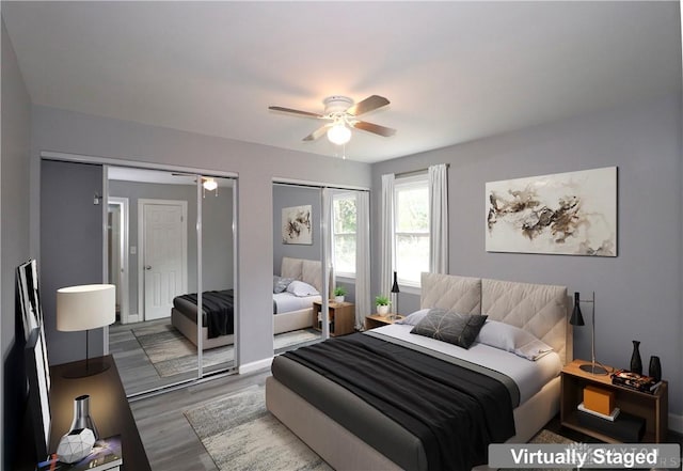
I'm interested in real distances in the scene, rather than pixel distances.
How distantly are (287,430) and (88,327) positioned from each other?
5.45 ft

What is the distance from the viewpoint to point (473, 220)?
158 inches

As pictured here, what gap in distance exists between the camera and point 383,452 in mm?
1967

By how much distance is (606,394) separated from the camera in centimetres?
262

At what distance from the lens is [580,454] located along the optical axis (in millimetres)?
2439

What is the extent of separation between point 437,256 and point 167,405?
10.9 ft

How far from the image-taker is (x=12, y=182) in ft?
6.01

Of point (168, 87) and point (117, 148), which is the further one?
point (117, 148)

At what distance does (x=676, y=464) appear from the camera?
2.28 meters

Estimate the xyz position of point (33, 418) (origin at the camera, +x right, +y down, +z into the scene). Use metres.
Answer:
(-1.31, 0.78, 1.46)

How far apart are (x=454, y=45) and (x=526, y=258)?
7.96 feet

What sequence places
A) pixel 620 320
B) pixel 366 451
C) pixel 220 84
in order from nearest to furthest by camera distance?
1. pixel 366 451
2. pixel 220 84
3. pixel 620 320

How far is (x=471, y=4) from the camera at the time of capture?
1606 millimetres

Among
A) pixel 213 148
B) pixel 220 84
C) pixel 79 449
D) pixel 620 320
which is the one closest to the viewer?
pixel 79 449

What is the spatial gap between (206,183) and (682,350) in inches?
175

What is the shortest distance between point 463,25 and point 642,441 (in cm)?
314

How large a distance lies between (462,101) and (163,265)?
10.7 ft

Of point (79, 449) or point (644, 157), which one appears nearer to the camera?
point (79, 449)

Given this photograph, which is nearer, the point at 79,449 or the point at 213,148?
the point at 79,449

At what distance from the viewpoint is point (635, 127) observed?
285 cm

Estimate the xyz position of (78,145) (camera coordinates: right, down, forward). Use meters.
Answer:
(-2.28, -0.78, 2.97)

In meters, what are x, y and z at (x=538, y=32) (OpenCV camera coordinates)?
(1.05, -1.09, 1.83)

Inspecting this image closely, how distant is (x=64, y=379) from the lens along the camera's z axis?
2.32 meters
